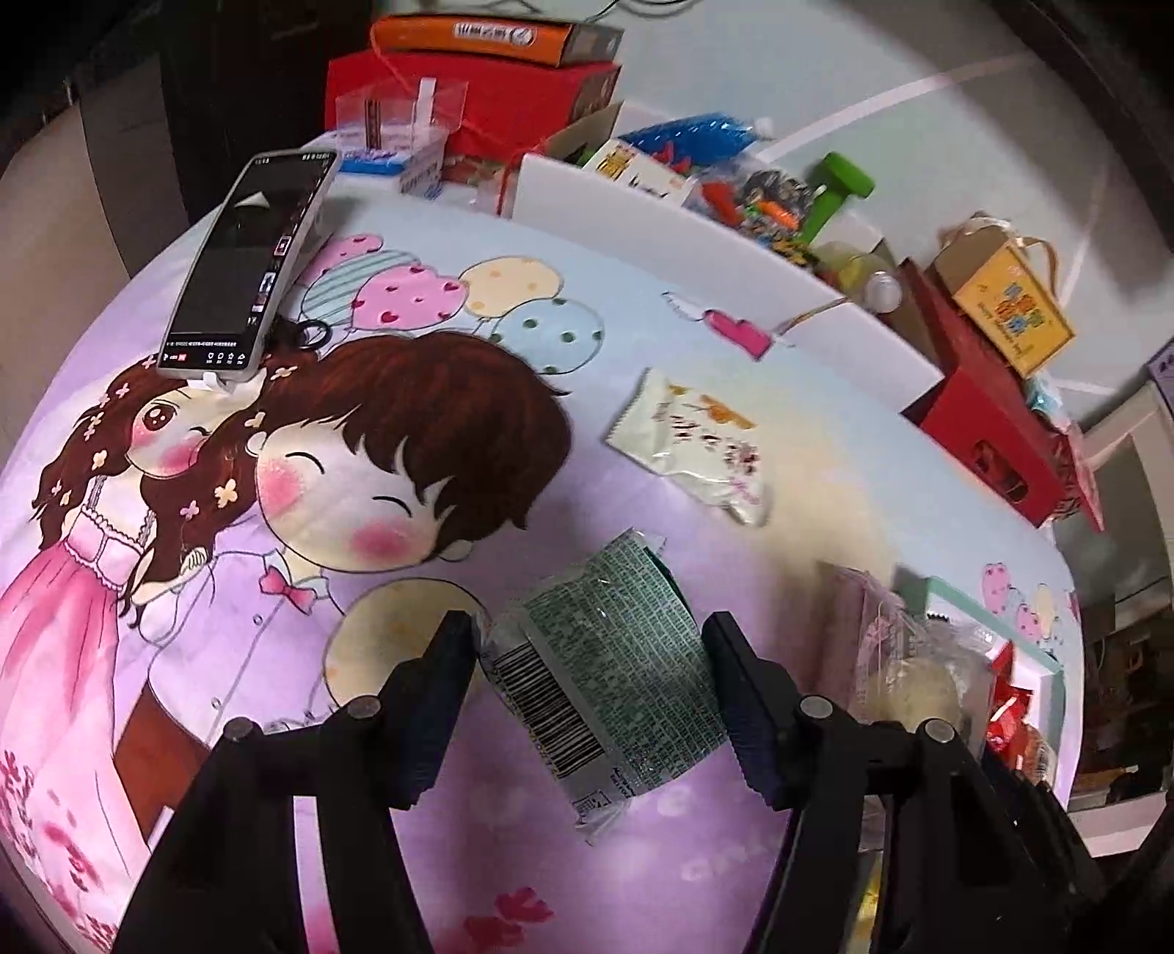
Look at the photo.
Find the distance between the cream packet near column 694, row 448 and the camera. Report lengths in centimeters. The depth of the cream packet near column 694, row 448 is 21.4 cm.
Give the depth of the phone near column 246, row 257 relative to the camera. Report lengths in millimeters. Relative to the camera, the phone near column 246, row 257 sits at a depth of 175 mm.
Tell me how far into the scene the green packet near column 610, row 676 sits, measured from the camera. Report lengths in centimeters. The distance from the camera to the green packet near column 610, row 676 is 10.2 cm.
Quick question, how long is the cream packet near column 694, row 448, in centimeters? Tip to tip, the cream packet near column 694, row 448 measures about 8.2 cm.
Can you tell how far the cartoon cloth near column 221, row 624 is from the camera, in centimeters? The distance between the lens and the cartoon cloth near column 221, row 624 is 13.8 cm.
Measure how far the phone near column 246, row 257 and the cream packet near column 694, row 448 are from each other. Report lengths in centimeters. The segment joining the phone near column 246, row 257 and the cream packet near column 694, row 448 has a length of 27.6 cm.
